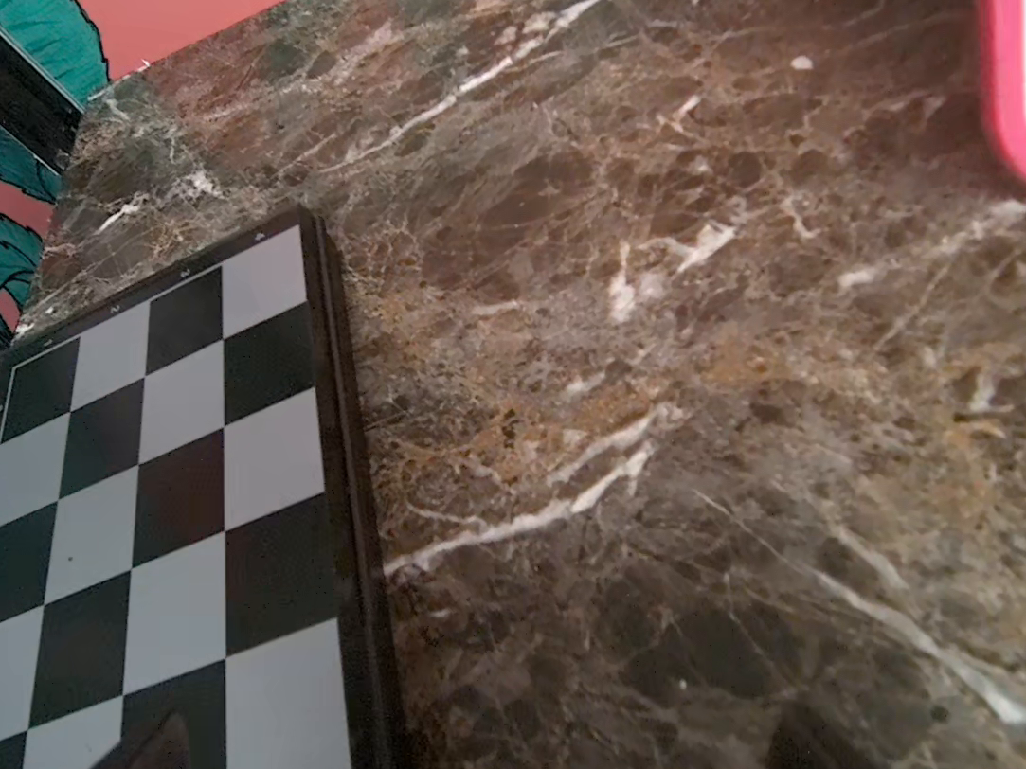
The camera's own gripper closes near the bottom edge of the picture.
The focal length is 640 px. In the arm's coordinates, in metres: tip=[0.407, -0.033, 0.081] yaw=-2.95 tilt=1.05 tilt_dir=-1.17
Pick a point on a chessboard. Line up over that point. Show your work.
Chessboard: at (173, 468)
Where the gripper would land: (579, 758)
Gap right in the picture: about -0.111 m
Gap up in the picture: about 0.073 m
Picture right, in the arm's axes = (cos(yaw), sin(yaw)) = (cos(-2.95), sin(-2.95)) = (-0.982, -0.190)
Picture up, in the arm's axes = (-sin(yaw), cos(yaw)) = (0.190, -0.982)
Move = gap right * picture right + gap up * picture up = -0.111 * (-0.982, -0.190) + 0.073 * (0.190, -0.982) = (0.123, -0.051) m
New position = tip + move = (0.407, -0.033) + (0.123, -0.051) = (0.530, -0.084) m
Length of the move = sqrt(0.123^2 + (-0.051)^2) = 0.133 m
Lined up already (within 0.02 m)? 0.133 >= 0.02, so no
